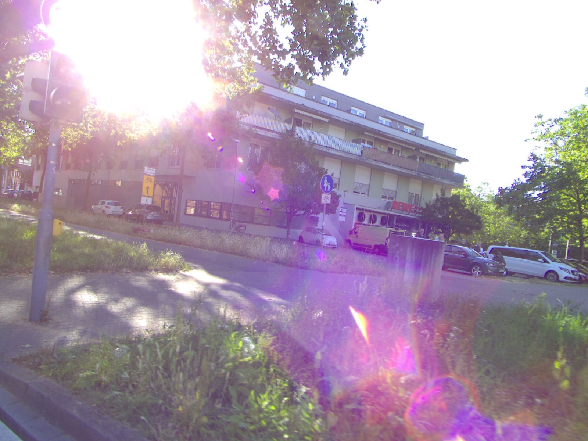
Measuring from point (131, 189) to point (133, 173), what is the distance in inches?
70.6

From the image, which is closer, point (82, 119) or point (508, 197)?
point (82, 119)

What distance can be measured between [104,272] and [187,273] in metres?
1.77

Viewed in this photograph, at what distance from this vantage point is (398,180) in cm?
3897

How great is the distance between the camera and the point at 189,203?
110 ft

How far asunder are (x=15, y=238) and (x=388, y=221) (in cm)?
3161

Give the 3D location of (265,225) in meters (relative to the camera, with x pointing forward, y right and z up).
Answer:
(31.16, -2.51, -0.44)

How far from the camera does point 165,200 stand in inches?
1417

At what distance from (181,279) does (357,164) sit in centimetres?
2993

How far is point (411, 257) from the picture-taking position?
19.7ft

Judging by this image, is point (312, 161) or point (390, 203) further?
point (390, 203)

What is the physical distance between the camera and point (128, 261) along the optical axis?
326 inches

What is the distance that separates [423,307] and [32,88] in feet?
18.8

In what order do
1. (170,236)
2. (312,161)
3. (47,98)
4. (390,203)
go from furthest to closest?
(390,203) → (312,161) → (170,236) → (47,98)

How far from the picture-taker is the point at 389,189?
3850 centimetres

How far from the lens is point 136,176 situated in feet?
133

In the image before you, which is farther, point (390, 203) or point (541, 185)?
point (390, 203)

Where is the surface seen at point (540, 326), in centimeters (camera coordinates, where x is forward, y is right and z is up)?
(504, 336, -139)

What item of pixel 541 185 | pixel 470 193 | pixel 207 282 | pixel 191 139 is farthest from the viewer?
pixel 470 193

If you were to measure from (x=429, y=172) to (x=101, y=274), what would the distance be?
1458 inches

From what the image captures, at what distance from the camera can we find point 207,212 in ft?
103

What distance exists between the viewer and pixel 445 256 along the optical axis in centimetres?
645

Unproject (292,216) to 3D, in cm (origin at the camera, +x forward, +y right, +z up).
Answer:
(2746, -10, 30)
